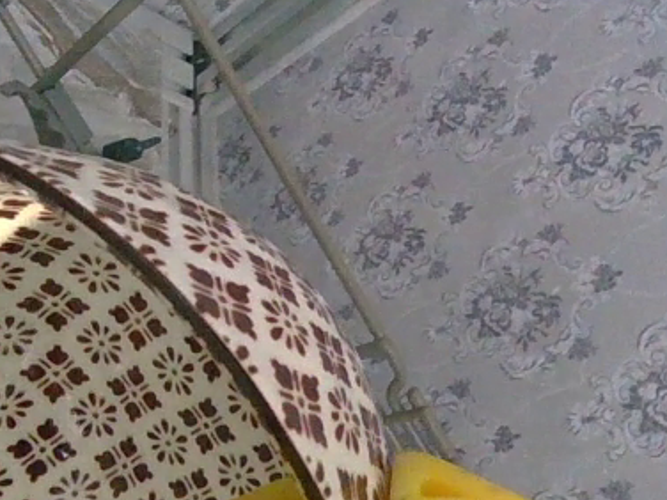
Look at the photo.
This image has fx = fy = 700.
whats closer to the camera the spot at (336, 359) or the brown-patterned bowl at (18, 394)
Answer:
Depth-wise, of the spot at (336, 359) and the brown-patterned bowl at (18, 394), the nearer is the spot at (336, 359).
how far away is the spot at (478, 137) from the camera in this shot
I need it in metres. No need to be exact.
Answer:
The distance between the lens and the spot at (478, 137) is 0.36 metres.
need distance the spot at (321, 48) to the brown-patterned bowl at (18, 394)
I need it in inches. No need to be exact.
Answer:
In the real scene, the spot at (321, 48) and the brown-patterned bowl at (18, 394) are separated by 15 inches, point to point.
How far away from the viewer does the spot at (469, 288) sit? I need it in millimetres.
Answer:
The distance between the lens and the spot at (469, 288) is 344 millimetres.
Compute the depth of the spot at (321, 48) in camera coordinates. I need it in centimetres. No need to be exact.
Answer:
Relative to the camera, the spot at (321, 48) sits at a depth of 46 centimetres.
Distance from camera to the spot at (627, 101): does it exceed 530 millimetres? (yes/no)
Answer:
No
